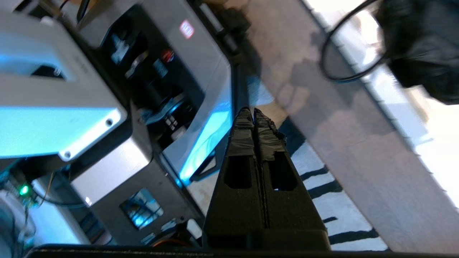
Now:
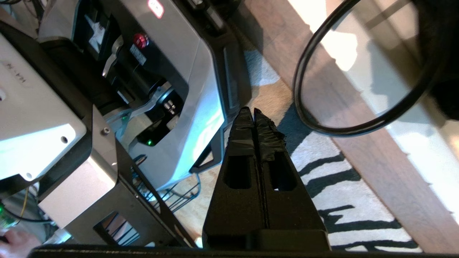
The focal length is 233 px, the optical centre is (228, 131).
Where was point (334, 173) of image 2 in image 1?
[319, 186]
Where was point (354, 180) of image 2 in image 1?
[337, 191]
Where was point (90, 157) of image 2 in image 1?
[130, 138]
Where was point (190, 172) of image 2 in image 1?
[191, 180]
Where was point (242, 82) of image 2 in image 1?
[246, 98]
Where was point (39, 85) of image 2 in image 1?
[95, 76]
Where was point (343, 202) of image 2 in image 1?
[327, 215]
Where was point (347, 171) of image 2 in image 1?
[330, 183]
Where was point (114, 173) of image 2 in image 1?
[149, 154]
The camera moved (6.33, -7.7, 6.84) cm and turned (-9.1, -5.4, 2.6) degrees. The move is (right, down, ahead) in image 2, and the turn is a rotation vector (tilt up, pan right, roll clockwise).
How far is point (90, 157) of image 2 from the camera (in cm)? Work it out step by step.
In image 1: (130, 138)
Lens distortion: small
With the camera's turn undone = (130, 138) rotated by (9.1, 5.4, -2.6) degrees = (154, 105)
Shift in x = 154 - 90 = 64 px
Pixels from centre = 154 - 228 = -74 px
Depth = (focal length * move right - pixels from centre * move ahead) / shift = (233 * 6.33 - (-74) * 6.84) / 64 = (1474.89 - (-506.16)) / 64 = 1981.05 / 64 = 31.0 cm
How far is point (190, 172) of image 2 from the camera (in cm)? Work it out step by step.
In image 1: (191, 180)
Lens distortion: small
With the camera's turn undone = (191, 180) rotated by (9.1, 5.4, -2.6) degrees = (215, 143)
Shift in y = 143 - 172 = -29 px
Pixels from centre = 143 - 131 = 12 px
Depth = (focal length * move down - pixels from centre * move ahead) / shift = (233 * (-7.7) - 12 * 6.84) / (-29) = (-1794.1 - 82.08) / (-29) = -1876.18 / (-29) = 64.7 cm
